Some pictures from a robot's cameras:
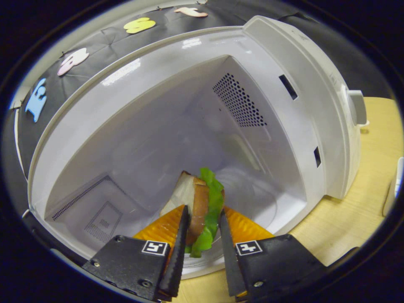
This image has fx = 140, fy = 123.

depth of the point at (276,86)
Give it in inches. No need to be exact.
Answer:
3 inches from the camera.
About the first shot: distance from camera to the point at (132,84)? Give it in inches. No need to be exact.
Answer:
Roughly 2 inches.
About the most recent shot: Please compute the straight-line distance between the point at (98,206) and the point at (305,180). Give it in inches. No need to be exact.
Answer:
~14 inches
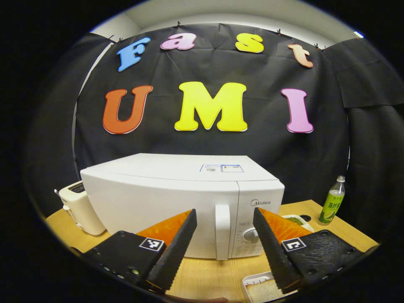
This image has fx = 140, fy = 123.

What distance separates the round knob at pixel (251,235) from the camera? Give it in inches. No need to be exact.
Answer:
Maybe 7 inches.
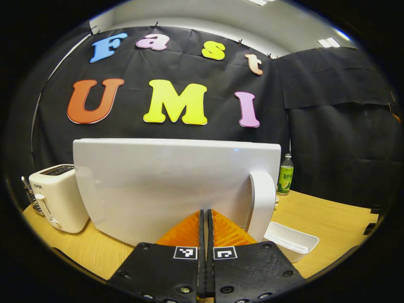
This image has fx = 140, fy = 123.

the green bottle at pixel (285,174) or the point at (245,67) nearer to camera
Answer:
Closer: the green bottle at pixel (285,174)
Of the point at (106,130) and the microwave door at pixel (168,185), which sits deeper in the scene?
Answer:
That would be the point at (106,130).
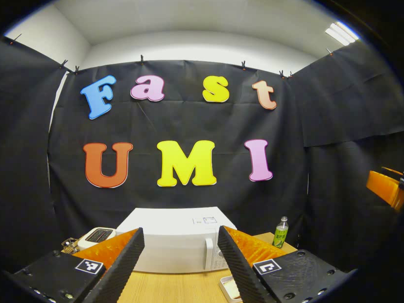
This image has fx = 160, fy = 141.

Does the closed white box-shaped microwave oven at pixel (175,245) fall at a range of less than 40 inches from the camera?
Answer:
Yes
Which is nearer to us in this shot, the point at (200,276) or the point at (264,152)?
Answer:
The point at (200,276) is nearer.
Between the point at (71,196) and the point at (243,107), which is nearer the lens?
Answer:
The closer one is the point at (71,196).
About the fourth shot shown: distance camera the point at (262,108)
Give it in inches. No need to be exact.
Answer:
Roughly 40 inches from the viewpoint.
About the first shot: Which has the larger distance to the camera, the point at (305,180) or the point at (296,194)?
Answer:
The point at (296,194) is further.
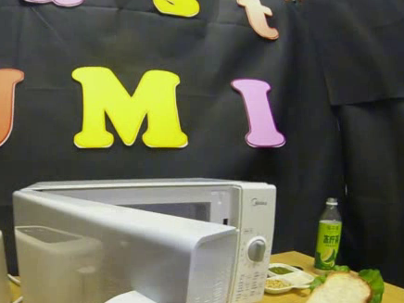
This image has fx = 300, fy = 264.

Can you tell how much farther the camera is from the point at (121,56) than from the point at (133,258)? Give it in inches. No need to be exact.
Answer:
My estimate is 29 inches.
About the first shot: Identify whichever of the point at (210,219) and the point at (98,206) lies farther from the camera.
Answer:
My answer is the point at (98,206).
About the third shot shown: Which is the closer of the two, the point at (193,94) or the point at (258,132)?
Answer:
The point at (193,94) is closer.
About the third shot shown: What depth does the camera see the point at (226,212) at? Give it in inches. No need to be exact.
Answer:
About 5 inches from the camera.
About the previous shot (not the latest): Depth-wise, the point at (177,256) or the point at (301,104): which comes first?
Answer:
The point at (177,256) is closest.
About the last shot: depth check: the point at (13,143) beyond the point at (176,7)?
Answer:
No
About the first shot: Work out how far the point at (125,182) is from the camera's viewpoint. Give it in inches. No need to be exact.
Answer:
I'd say 12 inches.
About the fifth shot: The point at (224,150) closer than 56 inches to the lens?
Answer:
Yes
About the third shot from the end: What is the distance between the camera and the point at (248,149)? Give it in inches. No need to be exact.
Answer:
I'd say 5 inches.
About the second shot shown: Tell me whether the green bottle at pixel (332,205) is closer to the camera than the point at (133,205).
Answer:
No
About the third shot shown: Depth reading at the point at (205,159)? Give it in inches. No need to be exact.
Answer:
5 inches.
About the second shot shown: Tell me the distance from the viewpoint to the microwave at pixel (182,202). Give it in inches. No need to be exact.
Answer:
About 7 inches.
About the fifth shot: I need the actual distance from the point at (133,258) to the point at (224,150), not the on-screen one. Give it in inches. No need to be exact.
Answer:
Around 32 inches.
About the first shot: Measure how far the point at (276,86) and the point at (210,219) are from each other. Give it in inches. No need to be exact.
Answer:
5 inches
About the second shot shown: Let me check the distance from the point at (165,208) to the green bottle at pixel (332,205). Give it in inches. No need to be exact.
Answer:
Straight line: 18 inches.
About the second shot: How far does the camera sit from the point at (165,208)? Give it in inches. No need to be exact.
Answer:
About 7 inches.
